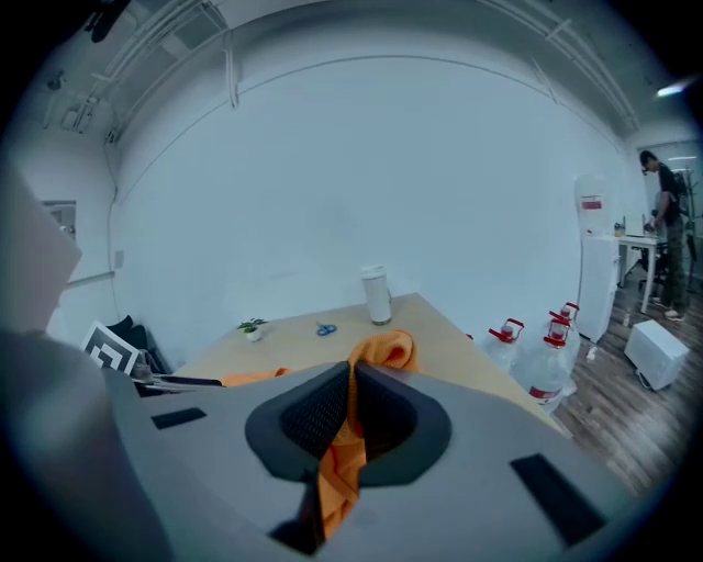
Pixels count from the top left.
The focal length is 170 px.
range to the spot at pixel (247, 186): 68 cm.
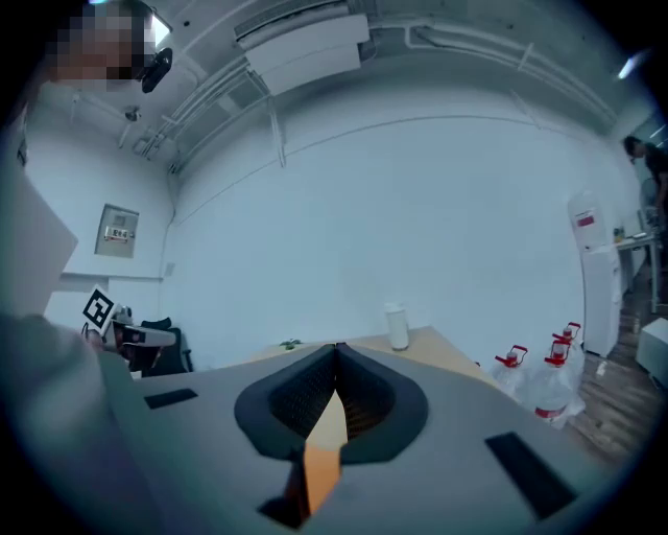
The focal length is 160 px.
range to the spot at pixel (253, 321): 103 cm.
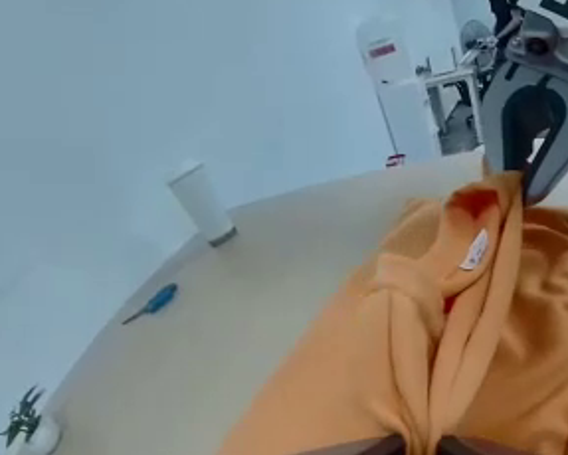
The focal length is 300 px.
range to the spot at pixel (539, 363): 11 cm.
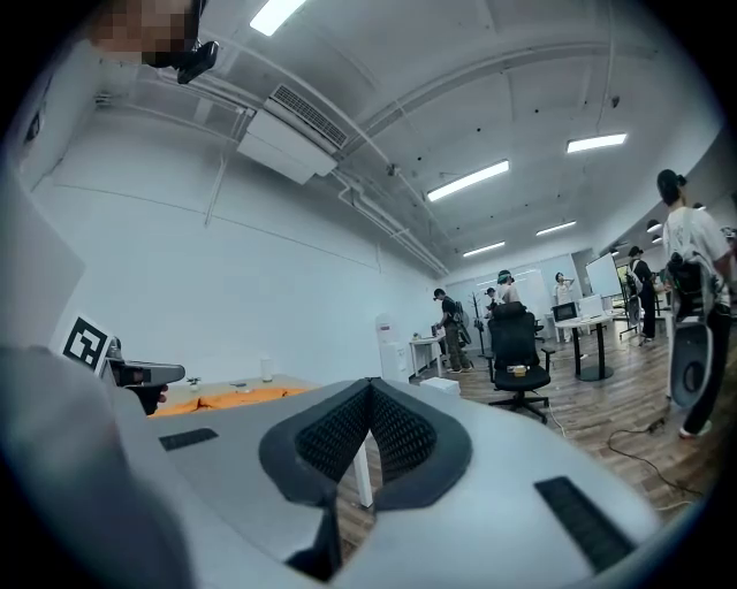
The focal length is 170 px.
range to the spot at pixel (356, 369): 212 cm.
